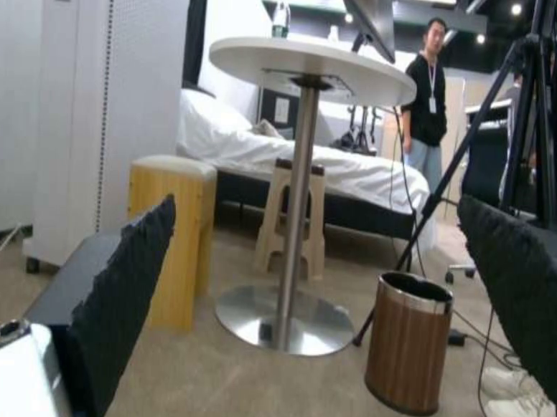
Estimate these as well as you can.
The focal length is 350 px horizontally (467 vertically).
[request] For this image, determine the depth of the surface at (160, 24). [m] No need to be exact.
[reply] 1.49
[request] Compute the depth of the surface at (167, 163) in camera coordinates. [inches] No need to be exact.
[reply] 46
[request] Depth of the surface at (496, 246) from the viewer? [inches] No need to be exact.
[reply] 4
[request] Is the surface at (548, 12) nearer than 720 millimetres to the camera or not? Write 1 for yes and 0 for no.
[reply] 0
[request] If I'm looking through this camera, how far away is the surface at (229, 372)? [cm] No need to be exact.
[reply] 101
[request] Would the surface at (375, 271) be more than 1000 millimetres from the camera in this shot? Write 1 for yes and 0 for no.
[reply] 1
